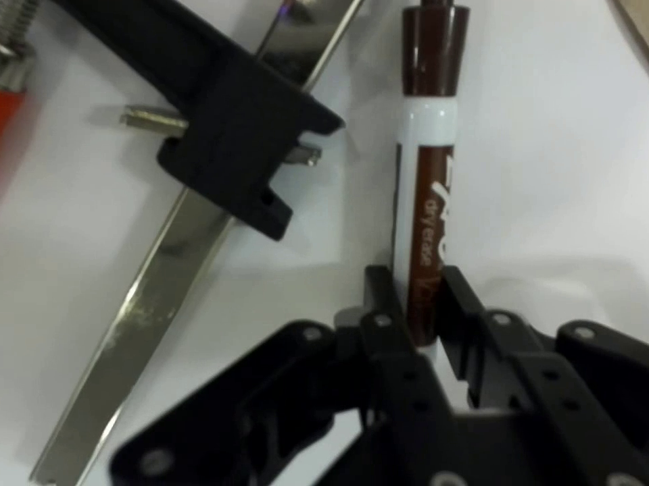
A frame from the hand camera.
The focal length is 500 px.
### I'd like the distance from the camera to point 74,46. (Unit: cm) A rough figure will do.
Estimated at 14 centimeters.

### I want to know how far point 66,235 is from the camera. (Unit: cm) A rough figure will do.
It's 16 centimeters away.

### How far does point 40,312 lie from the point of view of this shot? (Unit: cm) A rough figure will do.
Maybe 17 centimeters.

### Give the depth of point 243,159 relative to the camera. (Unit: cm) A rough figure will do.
Close to 13 centimeters.

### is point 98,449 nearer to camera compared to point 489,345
no

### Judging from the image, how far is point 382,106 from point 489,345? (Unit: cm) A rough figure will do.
Straight line: 7 centimeters.

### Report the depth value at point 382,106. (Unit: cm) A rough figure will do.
Estimated at 15 centimeters.

